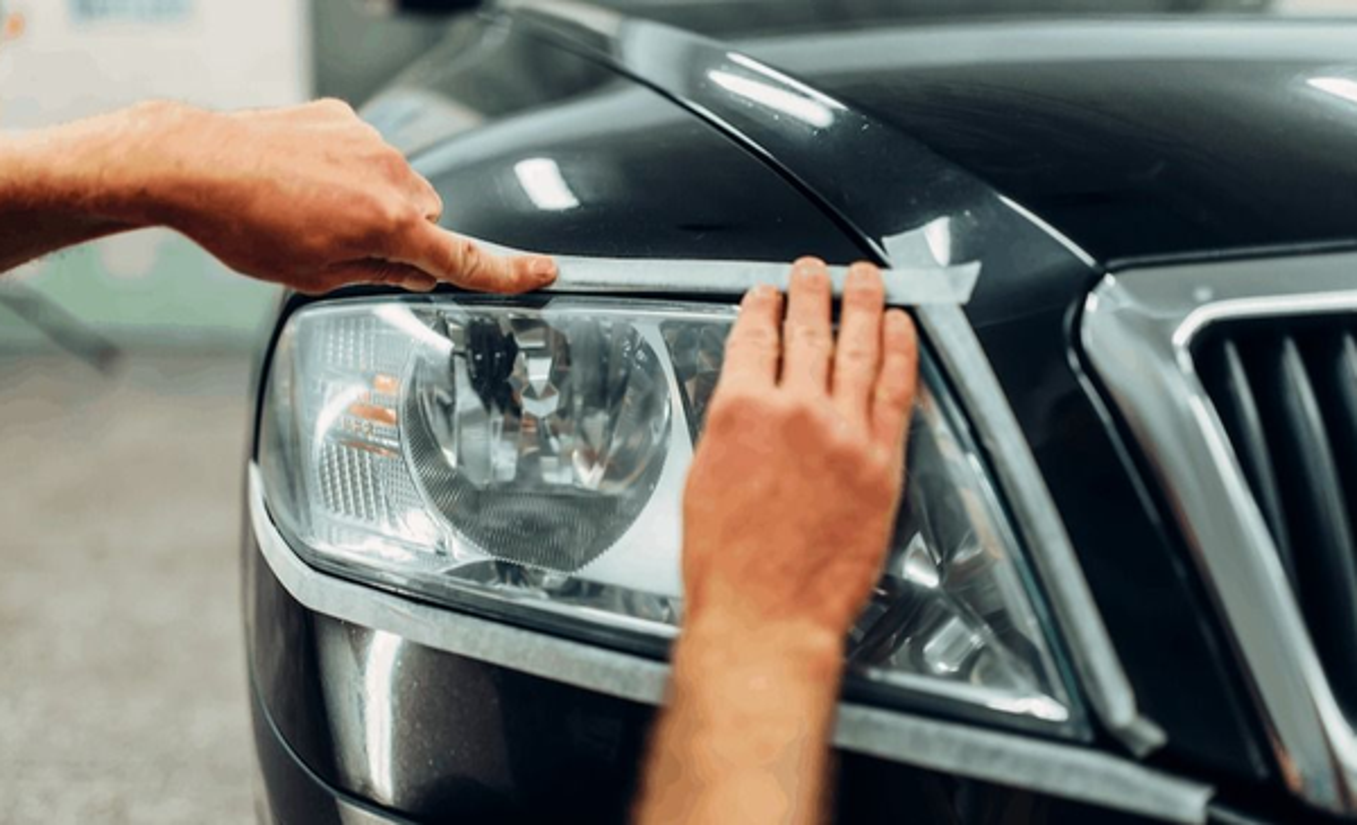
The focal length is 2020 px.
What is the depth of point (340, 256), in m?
1.077
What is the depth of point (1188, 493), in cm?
93.9
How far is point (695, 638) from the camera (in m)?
0.975
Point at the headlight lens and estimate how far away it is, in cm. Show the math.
Position in the image: (600, 482)
Endpoints: (268, 387), (1034, 604)
Span in the image = sqrt((1034 - 268)^2 + (604 - 387)^2) = 796 px
Actual span ≈ 42.0 cm
Depth = focal length * actual span / span in the image = 2020 * 42.0 / 796 = 106.6 cm
